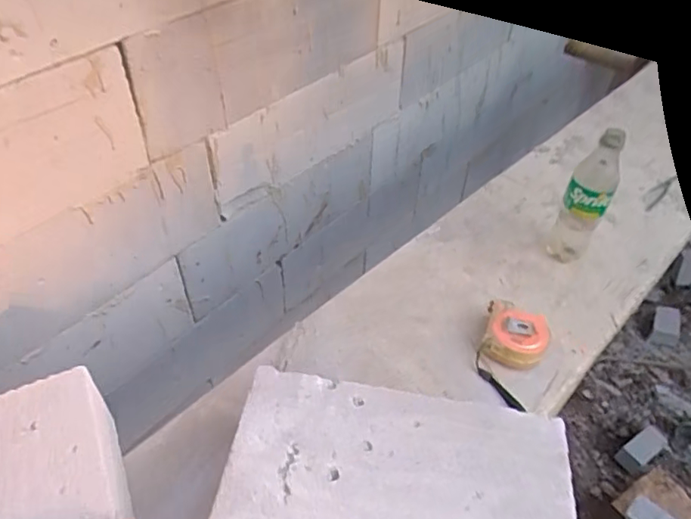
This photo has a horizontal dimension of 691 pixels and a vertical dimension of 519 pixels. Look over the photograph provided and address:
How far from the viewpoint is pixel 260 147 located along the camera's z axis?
1163mm

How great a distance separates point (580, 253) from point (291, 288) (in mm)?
791

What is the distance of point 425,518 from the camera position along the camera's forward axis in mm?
468

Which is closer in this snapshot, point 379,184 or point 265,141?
point 265,141

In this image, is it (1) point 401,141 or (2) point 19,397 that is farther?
(1) point 401,141

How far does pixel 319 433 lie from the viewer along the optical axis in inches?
20.52

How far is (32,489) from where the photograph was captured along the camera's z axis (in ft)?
1.573

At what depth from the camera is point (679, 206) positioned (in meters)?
1.021

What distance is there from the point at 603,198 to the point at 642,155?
0.418 metres

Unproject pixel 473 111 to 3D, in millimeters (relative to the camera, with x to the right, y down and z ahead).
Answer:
(476, -549, 2096)

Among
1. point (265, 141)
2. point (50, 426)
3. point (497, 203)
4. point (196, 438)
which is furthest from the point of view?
point (265, 141)

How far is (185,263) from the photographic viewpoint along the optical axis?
3.670 feet

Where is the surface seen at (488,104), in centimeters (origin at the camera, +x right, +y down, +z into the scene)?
(55.7, -60.5, 220.6)

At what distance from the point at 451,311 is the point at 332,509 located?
0.369m

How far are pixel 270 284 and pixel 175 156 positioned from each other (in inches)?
19.30

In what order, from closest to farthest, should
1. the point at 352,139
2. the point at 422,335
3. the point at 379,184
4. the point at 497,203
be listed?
the point at 422,335 → the point at 497,203 → the point at 352,139 → the point at 379,184

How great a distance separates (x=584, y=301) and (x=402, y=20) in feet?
3.212

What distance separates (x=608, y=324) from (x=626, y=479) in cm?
215.6

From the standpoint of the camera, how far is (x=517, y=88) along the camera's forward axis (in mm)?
2359

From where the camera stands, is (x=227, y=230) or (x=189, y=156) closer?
(x=189, y=156)

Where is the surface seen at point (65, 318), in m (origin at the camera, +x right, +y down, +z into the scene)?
(-0.462, 0.097, 0.930)

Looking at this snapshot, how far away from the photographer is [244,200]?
1194 mm

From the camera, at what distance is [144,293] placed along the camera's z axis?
41.86 inches
